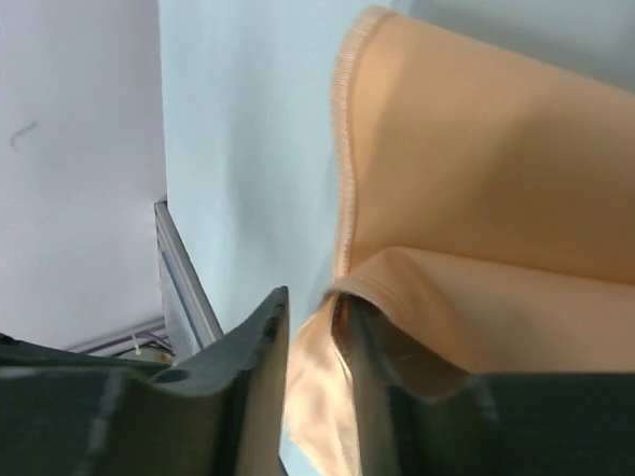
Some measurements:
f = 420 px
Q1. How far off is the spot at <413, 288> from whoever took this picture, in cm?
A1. Close to 11.4 cm.

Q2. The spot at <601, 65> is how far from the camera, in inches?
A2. Estimated at 3.2 in.

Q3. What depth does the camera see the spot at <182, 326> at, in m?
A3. I'd estimate 0.545 m.

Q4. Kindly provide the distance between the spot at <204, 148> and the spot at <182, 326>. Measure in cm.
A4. Somewhere around 31.2 cm.

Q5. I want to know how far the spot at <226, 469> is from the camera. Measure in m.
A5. It's roughly 0.063 m from the lens.

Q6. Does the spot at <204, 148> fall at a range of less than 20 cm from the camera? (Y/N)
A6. N

